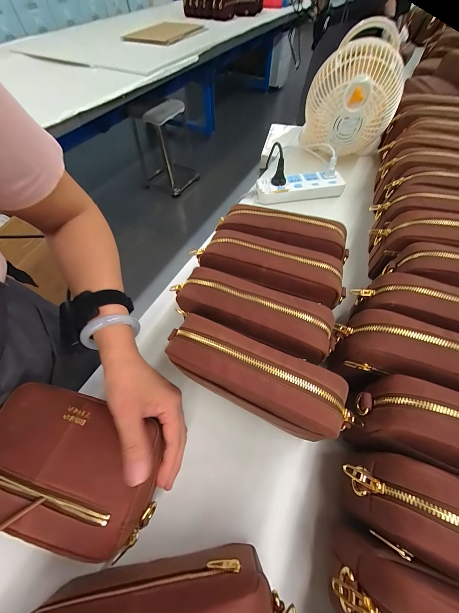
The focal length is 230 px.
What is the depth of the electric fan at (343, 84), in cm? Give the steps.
Endpoints: (390, 20), (335, 153)
Physical span: about 34.0 cm
Span in pixels = sqrt((390 - 335)^2 + (153 - 20)^2) = 144 px
Distance from the camera = focal length * physical span / span in pixels = 230 * 34.0 / 144 = 54.3 cm
